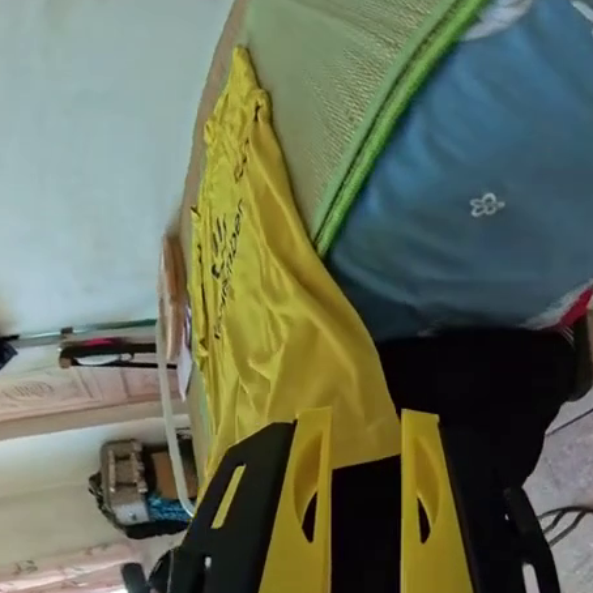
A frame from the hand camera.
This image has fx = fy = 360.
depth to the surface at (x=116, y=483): 110 inches
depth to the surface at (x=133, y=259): 73 inches
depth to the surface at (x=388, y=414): 11 inches
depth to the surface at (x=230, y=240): 31 inches
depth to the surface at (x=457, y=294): 16 inches
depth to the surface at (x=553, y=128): 9 inches
